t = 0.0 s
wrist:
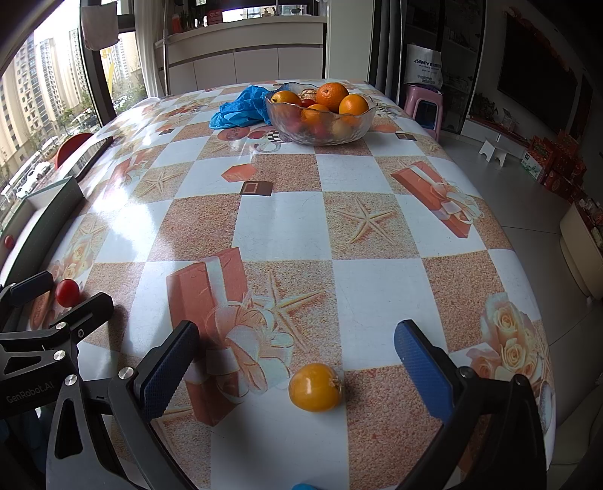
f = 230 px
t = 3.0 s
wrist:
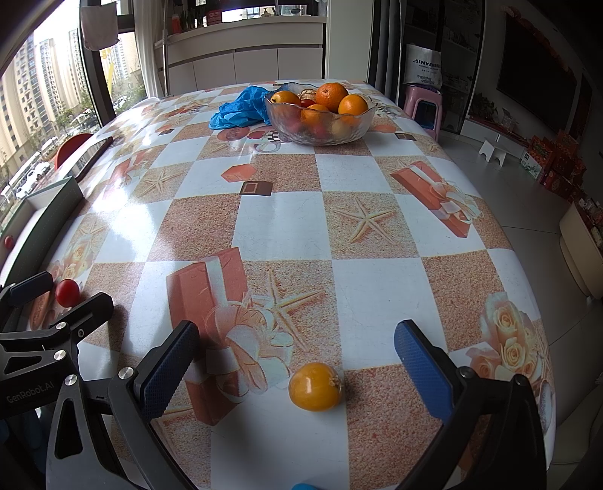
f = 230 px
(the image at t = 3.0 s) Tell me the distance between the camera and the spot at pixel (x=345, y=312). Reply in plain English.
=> Approximately 12.1 cm.
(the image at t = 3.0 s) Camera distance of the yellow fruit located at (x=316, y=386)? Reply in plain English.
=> It's 8.1 cm away.
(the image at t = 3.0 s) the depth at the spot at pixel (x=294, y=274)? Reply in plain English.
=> Close to 13.6 cm.
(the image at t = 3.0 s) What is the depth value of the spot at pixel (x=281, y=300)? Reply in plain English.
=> 12.6 cm or so.
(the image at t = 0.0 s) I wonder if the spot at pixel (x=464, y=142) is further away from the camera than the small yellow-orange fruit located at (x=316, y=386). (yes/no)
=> Yes
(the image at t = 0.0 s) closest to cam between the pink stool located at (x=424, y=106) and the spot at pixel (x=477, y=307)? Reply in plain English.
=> The nearer one is the spot at pixel (x=477, y=307).
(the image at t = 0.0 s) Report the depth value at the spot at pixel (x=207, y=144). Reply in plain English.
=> It's roughly 24.3 cm from the lens.
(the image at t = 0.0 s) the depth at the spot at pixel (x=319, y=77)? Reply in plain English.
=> About 119.6 cm from the camera.
